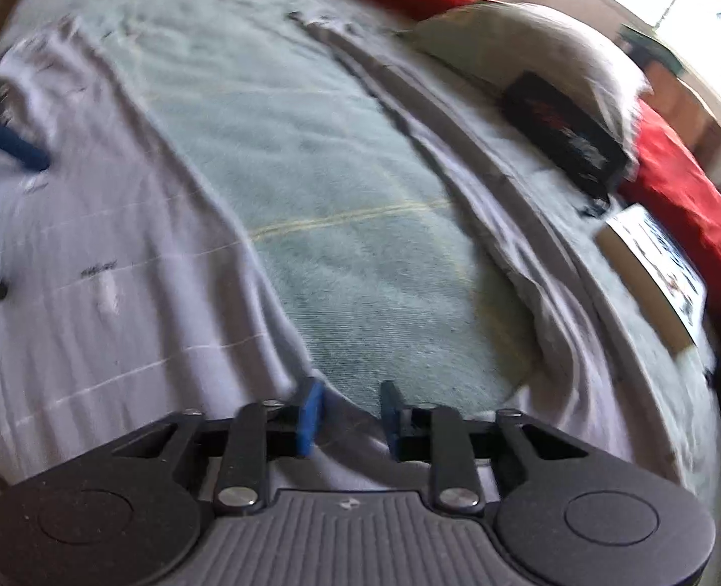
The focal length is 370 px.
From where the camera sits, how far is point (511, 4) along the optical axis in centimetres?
54.9

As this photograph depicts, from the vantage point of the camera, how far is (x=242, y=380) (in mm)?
149

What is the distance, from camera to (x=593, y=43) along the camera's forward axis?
49.3cm

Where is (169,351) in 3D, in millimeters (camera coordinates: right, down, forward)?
(-80, 24, 142)

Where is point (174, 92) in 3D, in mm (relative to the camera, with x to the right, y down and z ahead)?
(-146, -161, 242)

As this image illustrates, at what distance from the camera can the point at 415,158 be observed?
29.3 cm

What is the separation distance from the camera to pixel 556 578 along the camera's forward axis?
35 millimetres

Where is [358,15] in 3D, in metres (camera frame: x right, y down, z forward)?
(0.001, -0.503, 0.544)

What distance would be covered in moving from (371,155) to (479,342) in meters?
0.161

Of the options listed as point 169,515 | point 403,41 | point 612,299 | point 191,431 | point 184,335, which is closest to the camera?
point 169,515

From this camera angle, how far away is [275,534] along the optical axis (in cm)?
4.6

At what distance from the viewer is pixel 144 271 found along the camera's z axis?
0.157m

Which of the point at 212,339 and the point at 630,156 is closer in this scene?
the point at 212,339

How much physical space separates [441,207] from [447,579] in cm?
25.2

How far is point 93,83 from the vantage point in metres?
0.218

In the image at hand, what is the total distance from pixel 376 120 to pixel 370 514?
0.324 m

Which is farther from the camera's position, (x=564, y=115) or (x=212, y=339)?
(x=564, y=115)

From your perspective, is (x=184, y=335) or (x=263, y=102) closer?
(x=184, y=335)

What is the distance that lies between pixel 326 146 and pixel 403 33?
46.1 cm

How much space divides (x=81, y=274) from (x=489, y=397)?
0.711ft

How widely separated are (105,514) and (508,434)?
0.083 metres

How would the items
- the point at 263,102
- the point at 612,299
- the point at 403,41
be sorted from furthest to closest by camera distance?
the point at 403,41 → the point at 612,299 → the point at 263,102

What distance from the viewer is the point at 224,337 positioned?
0.156 meters
